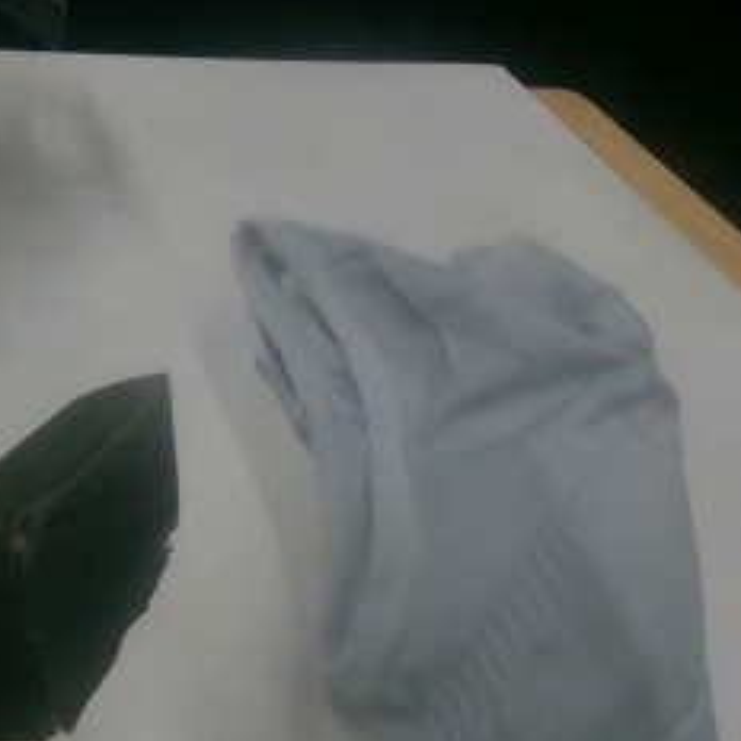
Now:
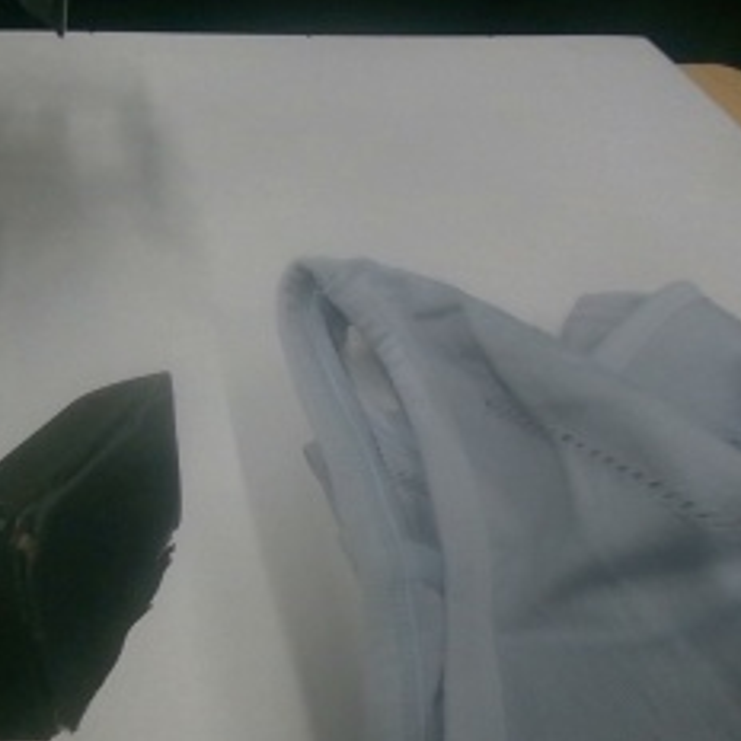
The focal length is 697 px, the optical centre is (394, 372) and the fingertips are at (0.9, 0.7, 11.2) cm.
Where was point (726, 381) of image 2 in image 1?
[550, 294]
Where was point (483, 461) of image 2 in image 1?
[389, 356]
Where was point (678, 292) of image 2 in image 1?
[519, 239]
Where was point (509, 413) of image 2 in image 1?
[403, 317]
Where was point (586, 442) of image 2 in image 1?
[455, 324]
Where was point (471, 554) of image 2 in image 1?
[384, 411]
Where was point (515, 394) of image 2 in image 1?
[407, 301]
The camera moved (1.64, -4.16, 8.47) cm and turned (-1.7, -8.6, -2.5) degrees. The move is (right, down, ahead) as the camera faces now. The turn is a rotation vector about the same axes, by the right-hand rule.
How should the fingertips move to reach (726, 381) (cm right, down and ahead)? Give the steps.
In image 1: (550, 294)
Lens distortion: small
Without the rotation = (550, 294) rotated by (1.7, 8.6, 2.5) degrees = (669, 278)
Disparity in y = 278 - 381 = -103 px
Pixels from centre = 278 - 372 = -94 px
Depth = (focal length * move down - pixels from centre * move ahead) / disparity = (697 * (-4.16) - (-94) * 8.47) / (-103) = (-2899.52 - (-796.18)) / (-103) = -2103.34 / (-103) = 20.4 cm
Right of the camera = (x - centre x) * depth / focal length = (726 - 394) * 20.4 / 697 = 9.7 cm
Down from the camera = (y - centre y) * depth / focal length = (381 - 372) * 20.4 / 697 = 0.3 cm
Offset = (right, down, depth) - fingertips = (9.7, 0.3, 20.4) - (0.9, 0.7, 11.2) = (8.8, -0.4, 9.2) cm
Would closing now pinch that exact spot? no
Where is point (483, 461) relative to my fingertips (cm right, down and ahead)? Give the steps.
In image 1: (389, 356)
Lens distortion: small
Without the rotation = (389, 356) rotated by (1.7, 8.6, 2.5) degrees = (496, 337)
Disparity in y = 337 - 461 = -124 px
Pixels from centre = 337 - 372 = -35 px
Depth = (focal length * move down - pixels from centre * move ahead) / disparity = (697 * (-4.16) - (-35) * 8.47) / (-124) = (-2899.52 - (-296.45)) / (-124) = -2603.07 / (-124) = 21.0 cm
Right of the camera = (x - centre x) * depth / focal length = (483 - 394) * 21.0 / 697 = 2.7 cm
Down from the camera = (y - centre y) * depth / focal length = (461 - 372) * 21.0 / 697 = 2.7 cm
Offset = (right, down, depth) - fingertips = (2.7, 2.7, 21.0) - (0.9, 0.7, 11.2) = (1.8, 2.0, 9.8) cm
Would closing now pinch that exact spot? no
